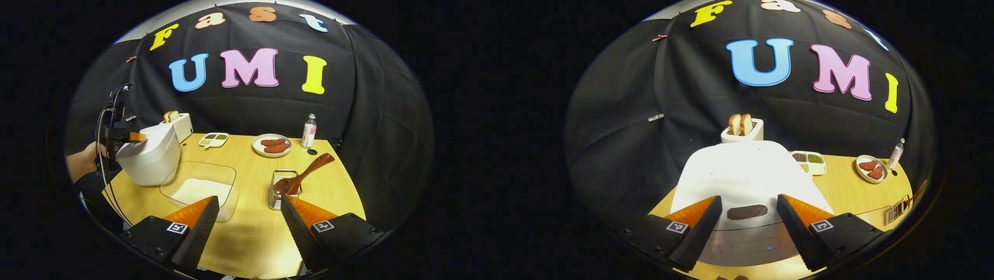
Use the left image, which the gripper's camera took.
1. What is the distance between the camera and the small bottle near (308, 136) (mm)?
Approximately 569 millimeters.
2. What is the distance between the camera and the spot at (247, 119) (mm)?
Approximately 811 millimeters.
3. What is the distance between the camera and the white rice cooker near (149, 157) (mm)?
Approximately 310 millimeters.
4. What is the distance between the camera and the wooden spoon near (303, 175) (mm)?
Approximately 272 millimeters.
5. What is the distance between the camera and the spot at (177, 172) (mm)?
Approximately 355 millimeters.
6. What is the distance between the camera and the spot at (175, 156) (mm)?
Approximately 465 millimeters.
